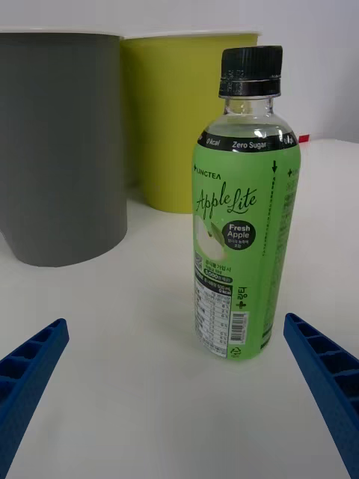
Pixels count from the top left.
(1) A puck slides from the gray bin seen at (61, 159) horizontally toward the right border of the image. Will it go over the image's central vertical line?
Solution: yes
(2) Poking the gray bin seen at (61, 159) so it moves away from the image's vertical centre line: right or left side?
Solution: right
